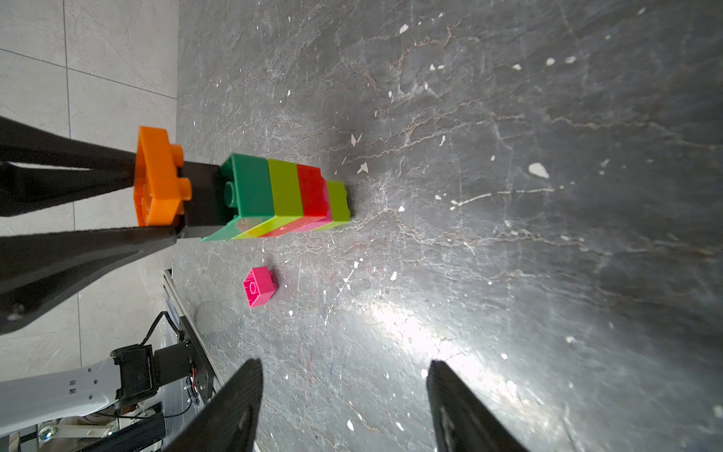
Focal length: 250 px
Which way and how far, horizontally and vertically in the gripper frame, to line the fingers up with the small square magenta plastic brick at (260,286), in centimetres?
Shift 10.0 cm left and 9.2 cm down.
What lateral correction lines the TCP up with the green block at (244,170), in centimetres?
5.5 cm left or so.
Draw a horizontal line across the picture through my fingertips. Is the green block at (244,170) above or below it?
In the picture, the green block at (244,170) is above the fingertips.
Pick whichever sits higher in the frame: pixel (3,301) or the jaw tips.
In the frame, pixel (3,301) appears higher than the jaw tips.
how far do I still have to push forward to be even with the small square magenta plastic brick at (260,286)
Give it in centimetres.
Around 15.9 cm to go.
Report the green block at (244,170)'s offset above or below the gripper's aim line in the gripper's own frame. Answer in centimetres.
Move the gripper 5.4 cm up.
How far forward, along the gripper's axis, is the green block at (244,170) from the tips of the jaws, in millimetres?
Approximately 66 mm.
